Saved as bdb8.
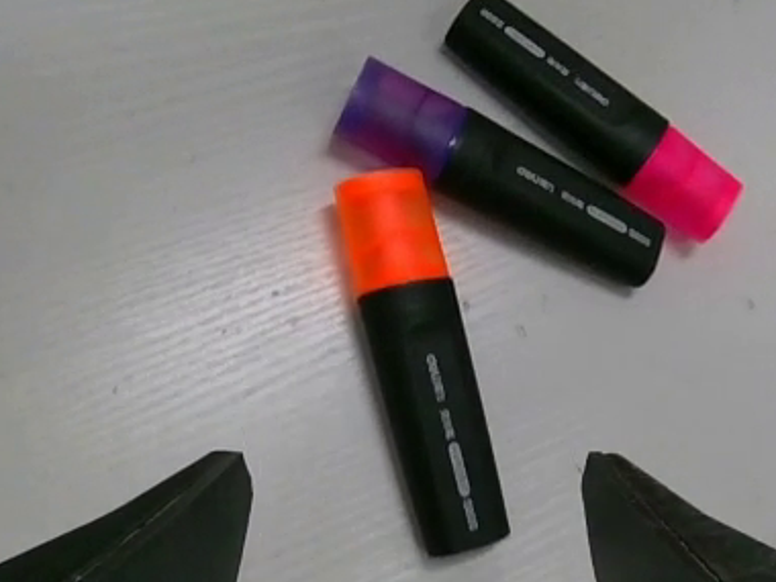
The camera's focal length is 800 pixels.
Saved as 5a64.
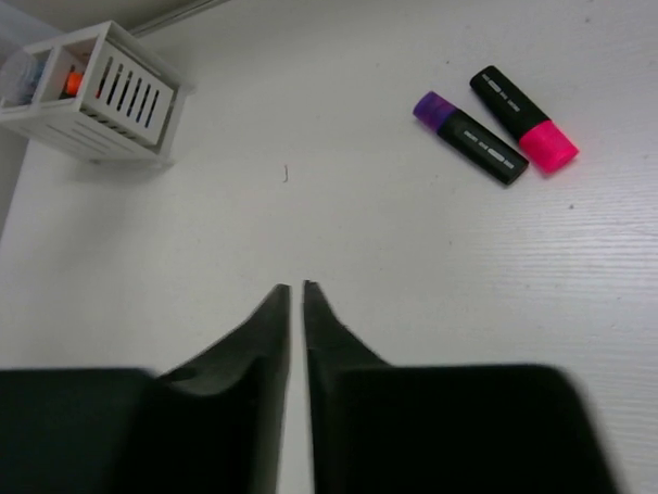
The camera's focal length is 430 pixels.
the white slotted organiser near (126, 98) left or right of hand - left
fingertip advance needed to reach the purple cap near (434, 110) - 9.0 inches
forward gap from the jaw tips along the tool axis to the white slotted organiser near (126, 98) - 13.4 inches
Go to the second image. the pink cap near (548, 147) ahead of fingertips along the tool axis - 6.4 inches
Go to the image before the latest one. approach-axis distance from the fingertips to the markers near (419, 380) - 2.0 inches
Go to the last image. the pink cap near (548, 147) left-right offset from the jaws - right 6.9 inches
